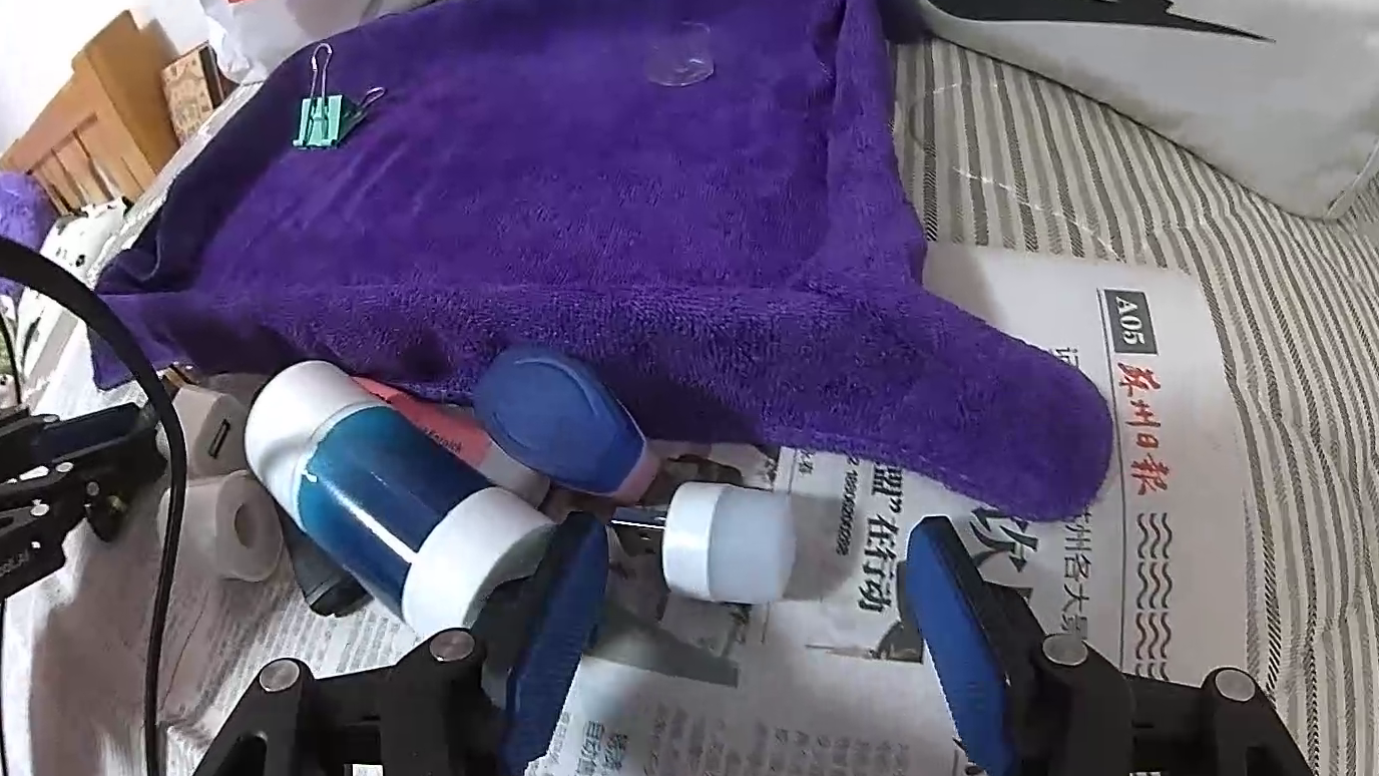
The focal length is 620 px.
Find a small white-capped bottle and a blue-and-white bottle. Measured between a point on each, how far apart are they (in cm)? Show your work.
Small white-capped bottle: at (730, 539), depth ≈ 10.8 cm
Blue-and-white bottle: at (393, 488), depth ≈ 9.9 cm
Gap across the image ≈ 6.3 cm
Depth gap = 10.8 - 9.9 = 0.9 cm
Distance = sqrt(gap across the image^2 + depth gap^2) = sqrt(6.3^2 + 0.9^2) = 6.4 cm
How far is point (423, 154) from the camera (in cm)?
21.9
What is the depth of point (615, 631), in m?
0.118
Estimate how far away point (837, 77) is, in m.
0.191
